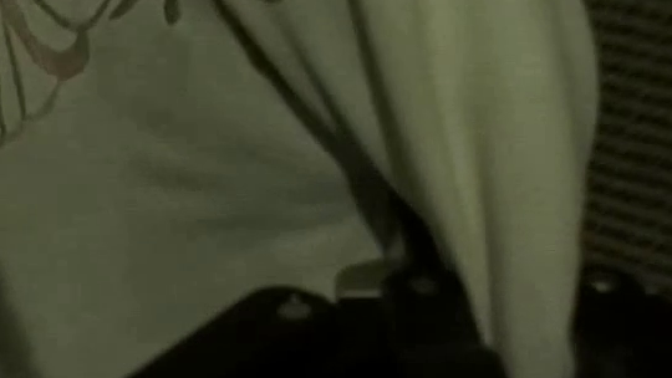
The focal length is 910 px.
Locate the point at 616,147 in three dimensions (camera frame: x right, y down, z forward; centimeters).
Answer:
(7.6, -1.2, 25.1)

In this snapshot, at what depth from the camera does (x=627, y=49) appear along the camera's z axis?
0.25 metres

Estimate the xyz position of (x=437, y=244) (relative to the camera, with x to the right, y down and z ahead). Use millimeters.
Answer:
(15, 8, 138)

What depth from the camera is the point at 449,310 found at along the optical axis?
0.12 meters

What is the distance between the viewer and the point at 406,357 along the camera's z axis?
0.348 feet

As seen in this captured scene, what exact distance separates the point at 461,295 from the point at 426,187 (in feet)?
0.05

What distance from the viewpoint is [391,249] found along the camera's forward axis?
152 mm

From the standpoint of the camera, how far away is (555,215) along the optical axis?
0.13 meters

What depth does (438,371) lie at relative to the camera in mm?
102

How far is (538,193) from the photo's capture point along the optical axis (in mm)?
128

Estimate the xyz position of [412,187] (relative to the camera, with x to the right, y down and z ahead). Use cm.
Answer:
(1.1, 0.0, 13.4)

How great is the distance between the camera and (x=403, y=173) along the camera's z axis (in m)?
0.14

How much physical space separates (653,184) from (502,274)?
13.3cm

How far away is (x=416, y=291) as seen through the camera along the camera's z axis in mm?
128
